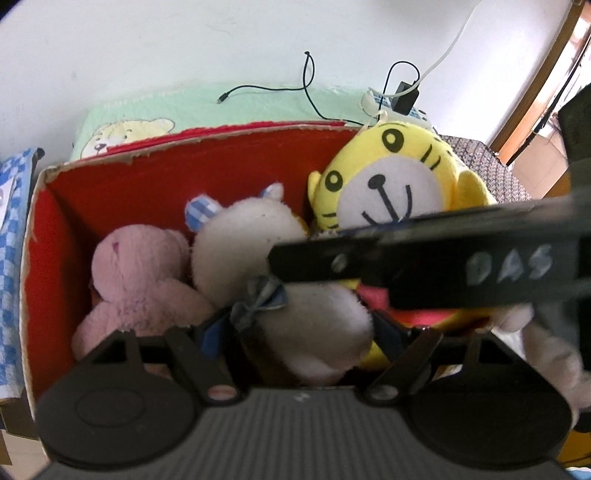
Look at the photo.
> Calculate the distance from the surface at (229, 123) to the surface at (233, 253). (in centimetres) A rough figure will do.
That's roughly 35 cm.
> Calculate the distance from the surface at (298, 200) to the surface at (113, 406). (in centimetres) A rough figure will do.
That's roughly 22 cm.
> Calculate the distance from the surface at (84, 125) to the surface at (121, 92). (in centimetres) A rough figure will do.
That's roughly 11 cm.
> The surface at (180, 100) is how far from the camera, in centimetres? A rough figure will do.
About 42 cm.
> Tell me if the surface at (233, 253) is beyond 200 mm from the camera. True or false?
false
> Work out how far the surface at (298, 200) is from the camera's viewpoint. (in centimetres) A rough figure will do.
That's 25 cm.
